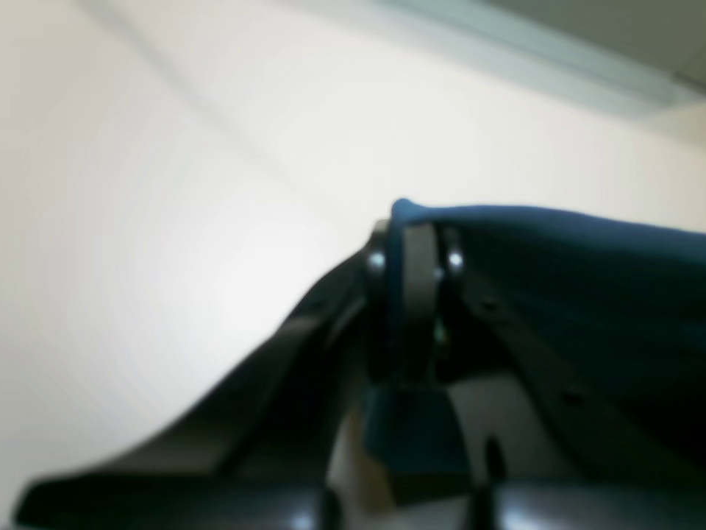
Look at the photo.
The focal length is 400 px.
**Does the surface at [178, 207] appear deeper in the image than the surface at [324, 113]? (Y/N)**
N.

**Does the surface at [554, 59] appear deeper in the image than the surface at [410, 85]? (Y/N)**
Y.

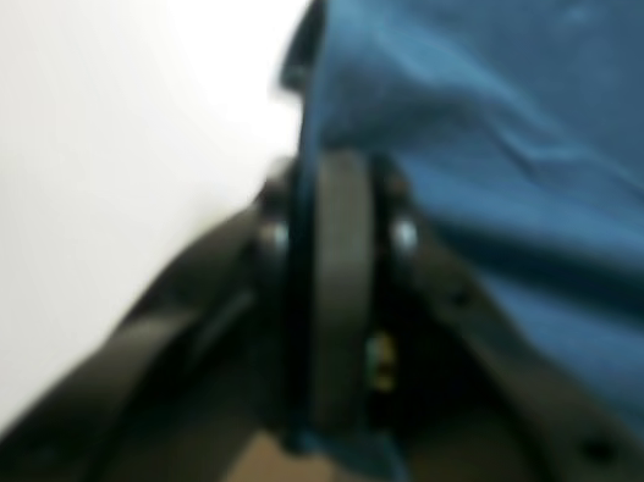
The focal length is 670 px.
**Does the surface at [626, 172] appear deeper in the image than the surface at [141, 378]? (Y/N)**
Y.

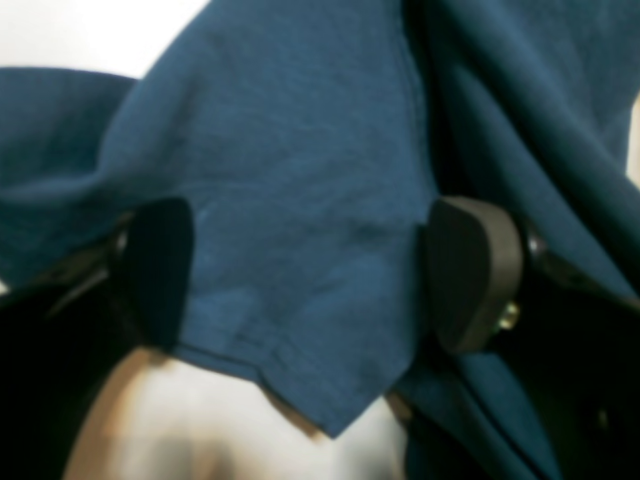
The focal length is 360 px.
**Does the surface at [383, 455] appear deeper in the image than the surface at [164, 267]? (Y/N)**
Y.

